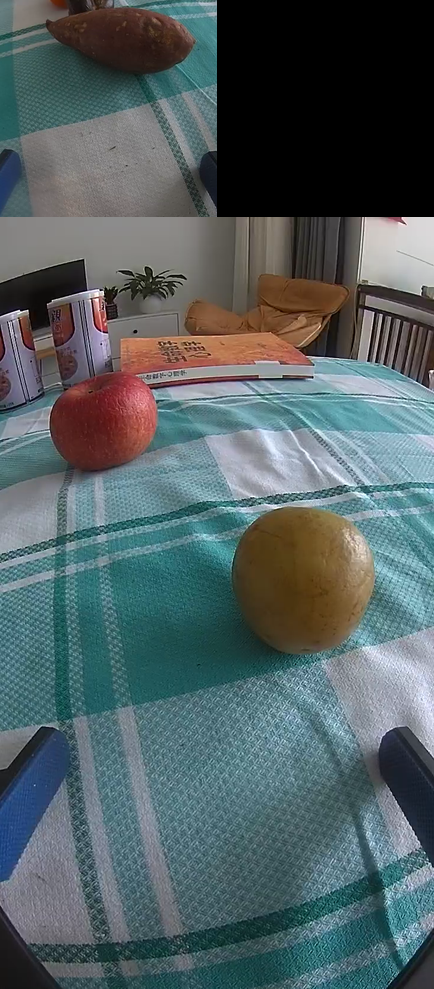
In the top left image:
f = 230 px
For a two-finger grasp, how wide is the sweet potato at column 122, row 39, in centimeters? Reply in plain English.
Side to side, the width of the sweet potato at column 122, row 39 is about 3.8 cm.
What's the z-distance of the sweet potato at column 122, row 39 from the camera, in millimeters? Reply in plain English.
The sweet potato at column 122, row 39 has a depth from the camera of 126 mm.
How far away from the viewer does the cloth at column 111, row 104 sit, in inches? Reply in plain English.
The cloth at column 111, row 104 appears at a camera distance of 5.3 in.
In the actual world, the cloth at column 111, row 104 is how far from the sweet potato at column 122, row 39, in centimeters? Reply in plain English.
The Euclidean distance from the cloth at column 111, row 104 to the sweet potato at column 122, row 39 measures 3.8 cm.
